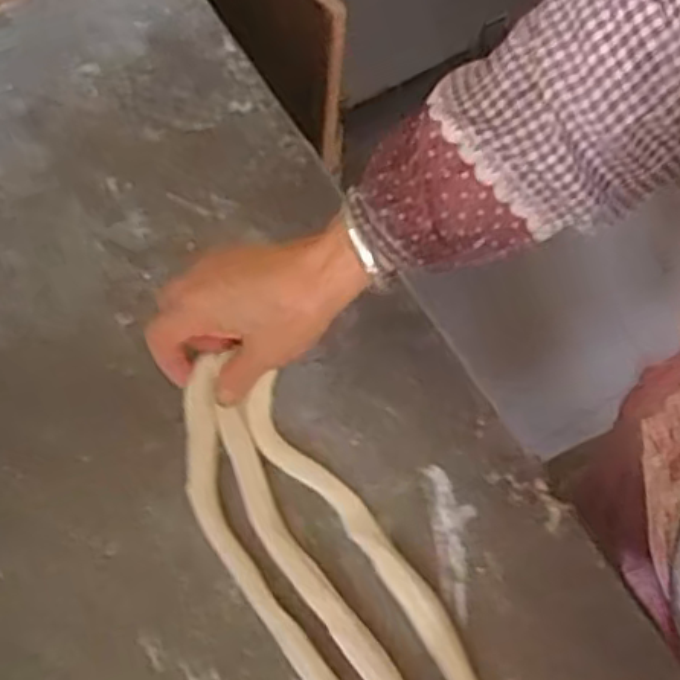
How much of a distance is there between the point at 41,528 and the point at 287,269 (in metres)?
0.243

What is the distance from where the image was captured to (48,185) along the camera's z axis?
68.2cm

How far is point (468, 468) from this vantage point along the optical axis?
55.6cm

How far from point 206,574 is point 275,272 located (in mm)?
200

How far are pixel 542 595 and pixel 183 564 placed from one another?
0.231 metres

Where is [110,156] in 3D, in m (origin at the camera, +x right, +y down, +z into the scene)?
(-0.178, -0.139, 0.690)

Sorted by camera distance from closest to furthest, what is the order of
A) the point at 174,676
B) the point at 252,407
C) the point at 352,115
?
the point at 174,676 < the point at 252,407 < the point at 352,115

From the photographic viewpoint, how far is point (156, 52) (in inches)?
28.61

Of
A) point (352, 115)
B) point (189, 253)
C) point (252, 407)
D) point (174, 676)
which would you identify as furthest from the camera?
point (352, 115)

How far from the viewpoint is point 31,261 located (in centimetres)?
65.5

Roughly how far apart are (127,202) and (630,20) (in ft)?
1.299

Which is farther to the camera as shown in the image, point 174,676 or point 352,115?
point 352,115

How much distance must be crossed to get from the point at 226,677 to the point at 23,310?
1.009 feet

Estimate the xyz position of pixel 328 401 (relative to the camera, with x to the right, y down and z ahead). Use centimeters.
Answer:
(-0.8, 4.4, 58.3)

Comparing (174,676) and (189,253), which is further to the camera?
(189,253)

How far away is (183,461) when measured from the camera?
569mm

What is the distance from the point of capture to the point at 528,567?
522mm

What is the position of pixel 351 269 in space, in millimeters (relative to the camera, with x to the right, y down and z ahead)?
(7, -38, 493)

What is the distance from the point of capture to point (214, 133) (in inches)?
27.36

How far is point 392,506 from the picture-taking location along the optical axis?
0.554 metres

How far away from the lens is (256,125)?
2.291 feet

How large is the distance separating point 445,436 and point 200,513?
0.170 m
